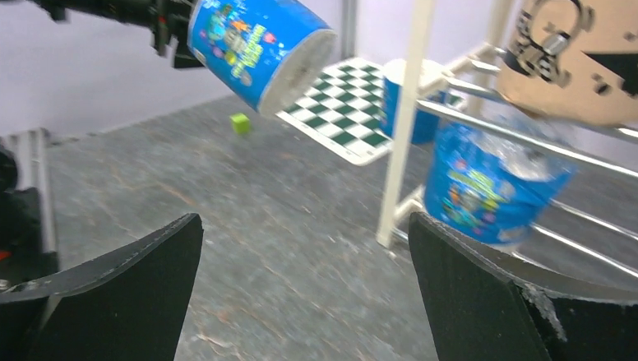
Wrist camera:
Query: Where along the depth axis is the small green cube at column 242, row 123, counting from the camera?
Result: about 623 mm
Query: The small green cube at column 242, row 123 from the spot at column 142, row 103, distance?
Result: about 270 mm
Query: Is it the spot at column 358, row 55 or the spot at column 142, row 103 that's farther from the camera?
Result: the spot at column 358, row 55
Query: what is distance of the spot at column 77, row 295 to the camera
Result: about 67 mm
Query: If you measured straight from the spot at column 358, row 55 to the spot at column 110, row 137 with a ruler, what would you get?
Result: about 633 mm
Query: What's the distance to the spot at column 287, row 230 from the camera position?
Result: about 447 mm
